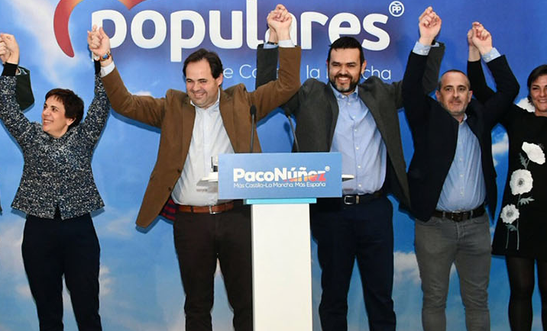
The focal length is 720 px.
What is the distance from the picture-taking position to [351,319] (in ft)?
14.0

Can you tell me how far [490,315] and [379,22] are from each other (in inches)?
73.2

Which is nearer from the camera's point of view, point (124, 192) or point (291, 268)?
point (291, 268)

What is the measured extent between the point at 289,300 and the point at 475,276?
1.60 metres

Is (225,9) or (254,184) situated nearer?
(254,184)

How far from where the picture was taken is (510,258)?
402 cm

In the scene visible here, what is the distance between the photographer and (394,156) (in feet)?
12.6

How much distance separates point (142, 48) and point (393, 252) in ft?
5.99

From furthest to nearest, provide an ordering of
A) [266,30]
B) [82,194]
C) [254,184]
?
1. [266,30]
2. [82,194]
3. [254,184]

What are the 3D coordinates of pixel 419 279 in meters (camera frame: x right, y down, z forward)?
(0.85, 0.67, 4.34)

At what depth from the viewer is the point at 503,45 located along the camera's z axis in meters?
4.39

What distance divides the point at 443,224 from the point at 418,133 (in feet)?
1.64

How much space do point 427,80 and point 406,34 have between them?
54cm

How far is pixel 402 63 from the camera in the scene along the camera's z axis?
4299 millimetres

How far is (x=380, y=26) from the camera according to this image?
14.0ft

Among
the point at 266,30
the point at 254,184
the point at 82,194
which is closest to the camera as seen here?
the point at 254,184

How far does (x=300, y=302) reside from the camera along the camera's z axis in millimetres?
2753

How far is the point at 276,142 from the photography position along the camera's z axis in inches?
165

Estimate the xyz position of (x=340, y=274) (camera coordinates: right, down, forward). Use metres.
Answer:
(0.34, 0.57, 3.80)

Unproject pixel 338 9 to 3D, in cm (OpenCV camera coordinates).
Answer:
(37, -90, 421)

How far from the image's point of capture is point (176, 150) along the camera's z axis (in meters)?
3.57

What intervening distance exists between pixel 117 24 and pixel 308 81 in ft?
3.66
